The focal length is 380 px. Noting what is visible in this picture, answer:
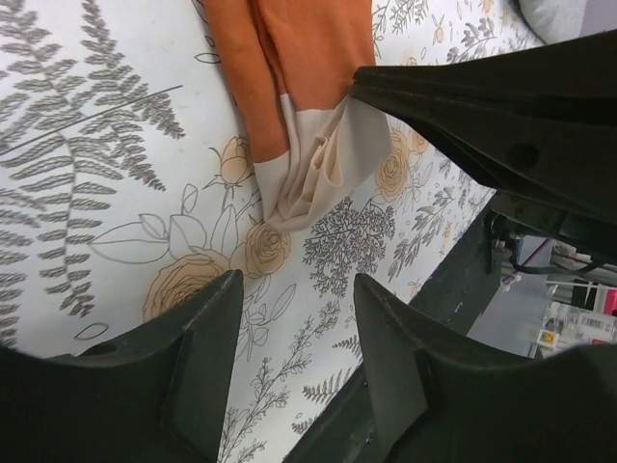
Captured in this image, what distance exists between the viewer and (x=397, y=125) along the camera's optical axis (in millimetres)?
227

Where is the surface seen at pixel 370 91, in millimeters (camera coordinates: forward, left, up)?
(154, -29, 59)

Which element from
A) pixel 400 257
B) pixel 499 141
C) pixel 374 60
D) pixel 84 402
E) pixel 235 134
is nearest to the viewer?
pixel 84 402

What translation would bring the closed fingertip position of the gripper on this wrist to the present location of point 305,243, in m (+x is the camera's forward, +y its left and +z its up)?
(0.034, -0.003, 0.014)

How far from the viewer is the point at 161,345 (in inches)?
2.99

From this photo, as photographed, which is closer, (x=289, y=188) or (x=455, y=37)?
(x=289, y=188)

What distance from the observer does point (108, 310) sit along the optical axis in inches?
4.70

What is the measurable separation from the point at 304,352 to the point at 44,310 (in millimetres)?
124

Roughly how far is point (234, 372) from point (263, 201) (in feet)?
0.247

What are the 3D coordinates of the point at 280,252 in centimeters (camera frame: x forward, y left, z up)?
(17.2, 0.9, -0.8)

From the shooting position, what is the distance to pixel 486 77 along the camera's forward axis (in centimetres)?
12.2

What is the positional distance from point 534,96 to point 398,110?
0.158 ft

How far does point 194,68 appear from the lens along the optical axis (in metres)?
0.127

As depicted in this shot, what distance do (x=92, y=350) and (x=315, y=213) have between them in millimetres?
104

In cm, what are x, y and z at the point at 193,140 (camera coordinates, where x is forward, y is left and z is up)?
(13.1, 3.7, 3.3)

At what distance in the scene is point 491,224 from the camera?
384mm

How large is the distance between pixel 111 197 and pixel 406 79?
112 millimetres

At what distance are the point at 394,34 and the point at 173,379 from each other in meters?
0.210

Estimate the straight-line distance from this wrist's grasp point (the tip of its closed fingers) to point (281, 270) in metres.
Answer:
0.026

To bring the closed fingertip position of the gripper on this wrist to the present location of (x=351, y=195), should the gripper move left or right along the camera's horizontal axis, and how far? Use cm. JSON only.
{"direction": "right", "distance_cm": 2.9}

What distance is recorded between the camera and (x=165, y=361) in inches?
2.68

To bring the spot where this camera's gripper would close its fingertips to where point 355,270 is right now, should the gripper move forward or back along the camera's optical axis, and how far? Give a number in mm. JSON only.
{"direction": "forward", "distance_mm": 71}

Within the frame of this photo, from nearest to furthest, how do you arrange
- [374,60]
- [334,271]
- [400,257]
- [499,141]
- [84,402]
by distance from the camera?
[84,402] → [499,141] → [374,60] → [334,271] → [400,257]

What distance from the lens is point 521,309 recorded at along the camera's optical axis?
22.78 inches

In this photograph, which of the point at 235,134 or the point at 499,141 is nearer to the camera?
the point at 499,141

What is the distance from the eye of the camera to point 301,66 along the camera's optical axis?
0.479 ft
